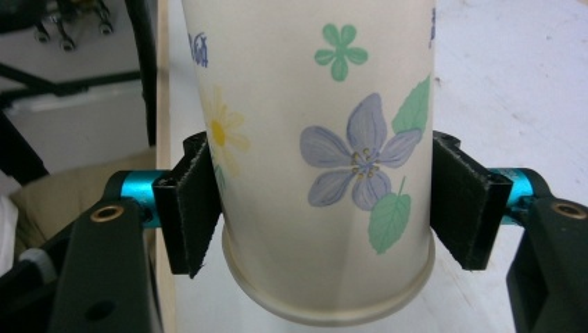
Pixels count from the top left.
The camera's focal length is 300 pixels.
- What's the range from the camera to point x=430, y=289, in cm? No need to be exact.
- 18cm.
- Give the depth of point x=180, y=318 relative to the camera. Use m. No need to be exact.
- 0.18m.
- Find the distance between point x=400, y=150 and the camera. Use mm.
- 74mm.
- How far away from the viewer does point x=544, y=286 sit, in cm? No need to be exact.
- 6cm.
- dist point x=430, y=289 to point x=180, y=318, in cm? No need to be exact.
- 15cm.
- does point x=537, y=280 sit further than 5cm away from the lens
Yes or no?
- Yes.
